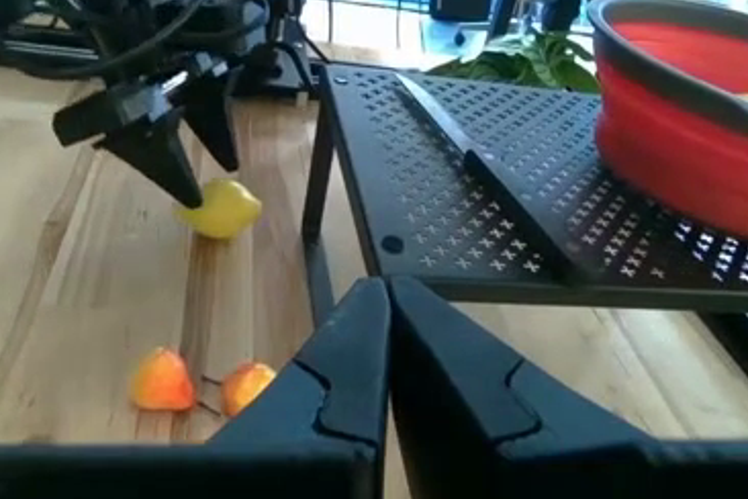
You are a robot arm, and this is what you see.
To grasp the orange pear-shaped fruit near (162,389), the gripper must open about 3 cm.
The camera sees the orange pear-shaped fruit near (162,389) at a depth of 35 cm.
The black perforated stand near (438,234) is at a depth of 30 cm.
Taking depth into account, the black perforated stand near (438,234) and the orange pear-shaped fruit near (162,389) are 17 cm apart.
